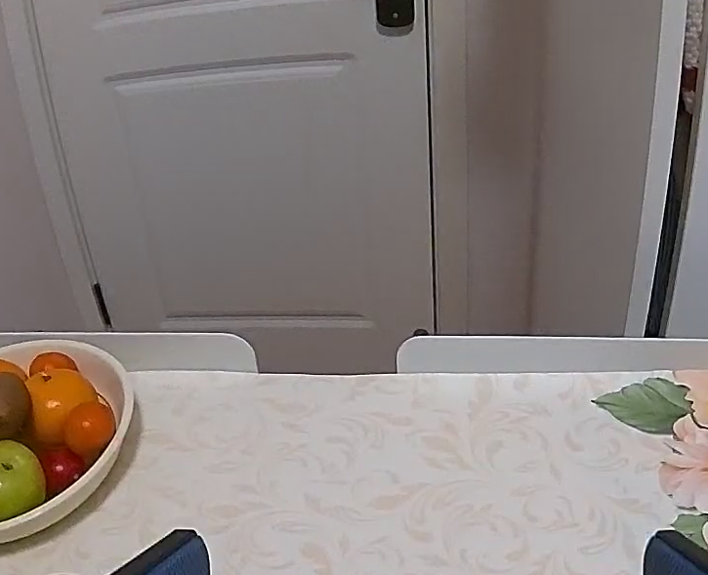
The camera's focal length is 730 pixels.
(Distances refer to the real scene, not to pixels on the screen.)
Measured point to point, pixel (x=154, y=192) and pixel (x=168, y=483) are 1.10m apart.
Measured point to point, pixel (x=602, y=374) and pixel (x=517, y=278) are 0.99m apart.
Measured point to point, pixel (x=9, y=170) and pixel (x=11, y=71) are 0.20m apart.
